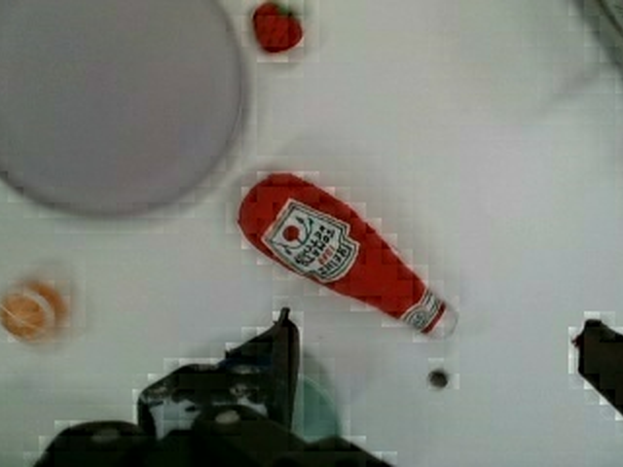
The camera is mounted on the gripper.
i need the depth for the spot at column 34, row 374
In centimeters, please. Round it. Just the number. 53
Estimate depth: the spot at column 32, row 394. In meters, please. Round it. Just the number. 0.53
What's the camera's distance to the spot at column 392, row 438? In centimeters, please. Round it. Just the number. 52
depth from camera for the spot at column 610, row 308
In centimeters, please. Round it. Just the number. 52
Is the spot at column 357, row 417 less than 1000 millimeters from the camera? yes
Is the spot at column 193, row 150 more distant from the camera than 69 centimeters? no
